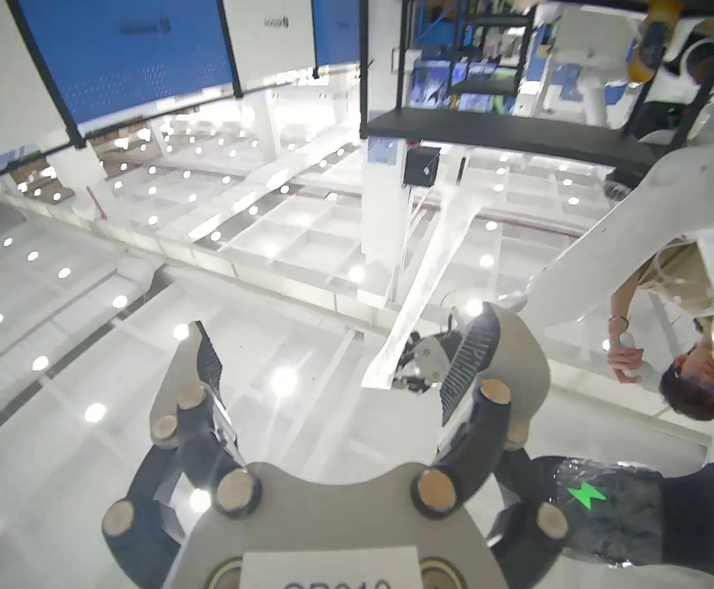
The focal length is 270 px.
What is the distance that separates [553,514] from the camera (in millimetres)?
64

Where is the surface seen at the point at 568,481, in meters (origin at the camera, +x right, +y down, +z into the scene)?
(0.360, 0.304, 0.411)

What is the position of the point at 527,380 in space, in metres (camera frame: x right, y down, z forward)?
(0.054, 0.026, 0.079)

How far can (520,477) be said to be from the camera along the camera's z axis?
7.2 centimetres

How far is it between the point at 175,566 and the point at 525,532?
0.08 meters

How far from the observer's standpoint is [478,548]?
5.0cm

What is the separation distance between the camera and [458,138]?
750mm

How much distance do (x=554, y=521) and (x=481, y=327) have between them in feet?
0.18

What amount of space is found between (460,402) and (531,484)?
2.7 centimetres

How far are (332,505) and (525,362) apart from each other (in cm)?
6.8

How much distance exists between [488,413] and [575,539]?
0.54 meters

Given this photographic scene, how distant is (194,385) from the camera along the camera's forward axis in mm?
86

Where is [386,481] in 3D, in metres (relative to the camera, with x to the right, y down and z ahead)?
(0.008, 0.042, 0.061)

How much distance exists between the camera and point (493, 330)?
0.289ft

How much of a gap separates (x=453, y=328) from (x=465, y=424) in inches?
15.62

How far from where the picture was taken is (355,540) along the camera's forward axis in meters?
0.05

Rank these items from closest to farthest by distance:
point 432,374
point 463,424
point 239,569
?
point 239,569, point 463,424, point 432,374

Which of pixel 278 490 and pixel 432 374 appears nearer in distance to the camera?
pixel 278 490

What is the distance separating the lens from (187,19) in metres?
1.71

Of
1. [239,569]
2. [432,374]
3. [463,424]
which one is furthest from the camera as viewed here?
[432,374]

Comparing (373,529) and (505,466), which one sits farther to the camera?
(505,466)

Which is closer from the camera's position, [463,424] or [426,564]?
[426,564]

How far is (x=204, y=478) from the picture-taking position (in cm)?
6.3
